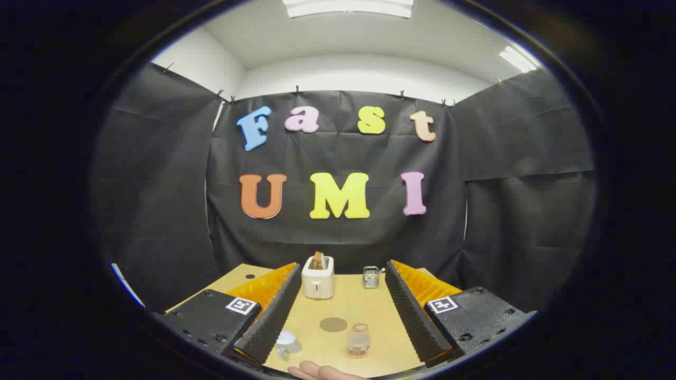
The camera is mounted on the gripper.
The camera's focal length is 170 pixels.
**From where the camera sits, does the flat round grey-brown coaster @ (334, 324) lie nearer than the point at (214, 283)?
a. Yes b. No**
a. Yes

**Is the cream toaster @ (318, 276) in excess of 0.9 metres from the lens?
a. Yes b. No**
b. No

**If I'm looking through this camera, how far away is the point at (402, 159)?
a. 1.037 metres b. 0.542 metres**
a. 1.037 metres

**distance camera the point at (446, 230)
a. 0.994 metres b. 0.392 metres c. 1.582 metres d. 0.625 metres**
a. 0.994 metres

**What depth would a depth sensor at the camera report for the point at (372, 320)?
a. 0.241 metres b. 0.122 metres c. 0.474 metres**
c. 0.474 metres

